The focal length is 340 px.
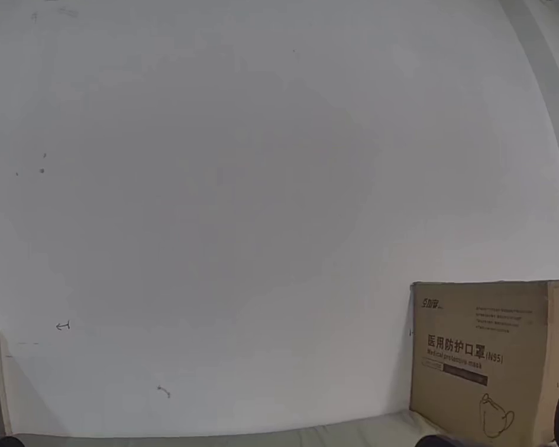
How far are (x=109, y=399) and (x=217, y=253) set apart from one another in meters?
0.61

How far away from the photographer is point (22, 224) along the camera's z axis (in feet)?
3.02

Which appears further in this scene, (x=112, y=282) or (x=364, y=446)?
(x=112, y=282)

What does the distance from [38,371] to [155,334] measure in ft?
1.46

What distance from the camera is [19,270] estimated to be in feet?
2.91

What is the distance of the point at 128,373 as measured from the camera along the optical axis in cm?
92.2

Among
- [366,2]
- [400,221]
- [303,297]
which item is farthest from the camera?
[366,2]

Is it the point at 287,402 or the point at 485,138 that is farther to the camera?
the point at 485,138

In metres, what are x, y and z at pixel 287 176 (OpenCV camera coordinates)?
(0.029, -0.164, 1.178)

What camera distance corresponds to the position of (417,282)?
122.4 centimetres

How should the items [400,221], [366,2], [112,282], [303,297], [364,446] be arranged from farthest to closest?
[366,2] > [400,221] > [303,297] > [112,282] > [364,446]

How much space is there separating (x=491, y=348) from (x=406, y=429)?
0.40 m

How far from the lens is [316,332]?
1.11 metres

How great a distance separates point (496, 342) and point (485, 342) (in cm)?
4.7

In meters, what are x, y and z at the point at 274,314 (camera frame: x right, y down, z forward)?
(-0.012, 0.297, 1.081)

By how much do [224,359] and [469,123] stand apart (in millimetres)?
1525

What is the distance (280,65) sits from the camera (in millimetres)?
1270

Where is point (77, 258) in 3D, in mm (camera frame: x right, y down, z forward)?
(-649, 95, 952)

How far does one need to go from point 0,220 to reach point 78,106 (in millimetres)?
504

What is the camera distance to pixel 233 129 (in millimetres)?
1165

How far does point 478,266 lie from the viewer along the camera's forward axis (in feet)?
4.37

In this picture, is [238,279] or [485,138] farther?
[485,138]

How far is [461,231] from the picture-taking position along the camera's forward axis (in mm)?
1336
